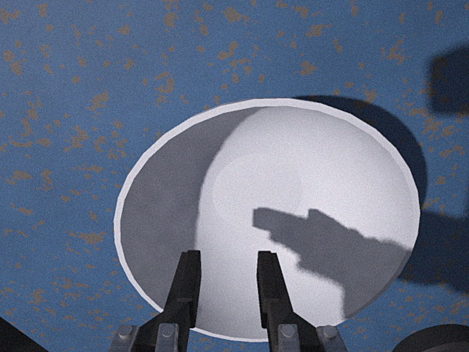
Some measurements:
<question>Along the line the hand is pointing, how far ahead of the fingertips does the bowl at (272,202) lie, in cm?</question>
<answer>5.9 cm.</answer>
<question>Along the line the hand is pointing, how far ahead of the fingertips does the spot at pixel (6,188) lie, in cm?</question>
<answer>6.2 cm.</answer>
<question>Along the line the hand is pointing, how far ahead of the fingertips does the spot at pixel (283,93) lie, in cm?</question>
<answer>6.0 cm.</answer>
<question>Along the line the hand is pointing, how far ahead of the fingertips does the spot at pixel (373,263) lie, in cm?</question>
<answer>1.9 cm.</answer>
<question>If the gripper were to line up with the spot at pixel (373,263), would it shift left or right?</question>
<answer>Right.</answer>
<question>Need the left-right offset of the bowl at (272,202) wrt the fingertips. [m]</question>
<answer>Right 0.029 m.</answer>
